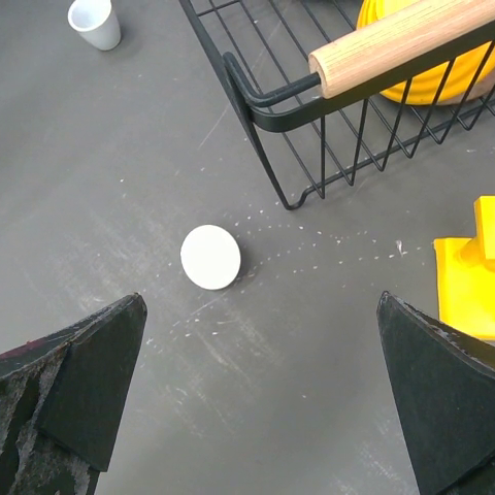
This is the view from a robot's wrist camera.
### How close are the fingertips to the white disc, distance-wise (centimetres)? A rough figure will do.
approximately 19 centimeters

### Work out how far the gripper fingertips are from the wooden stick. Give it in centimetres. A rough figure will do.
approximately 12 centimeters

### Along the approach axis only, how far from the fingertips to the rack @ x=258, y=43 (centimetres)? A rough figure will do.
approximately 33 centimeters

